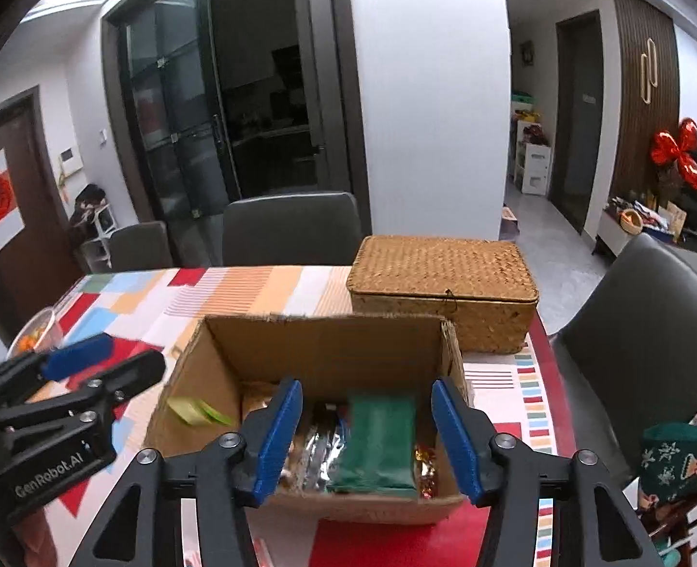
The z-distance from the camera to the green packet located at [379, 446] is 25.4 centimetres.
The z-distance from the camera to the point at [562, 167] is 244.2 centimetres.
The z-distance from the camera to the open brown cardboard box located at [313, 342] is 26.7 centimetres.
The z-distance from the camera to the point at [382, 126] is 108.5 centimetres.
The z-distance from the camera to the point at [269, 69] is 271.1 centimetres.
The z-distance from the camera to the point at [459, 456] is 7.5 centimetres.
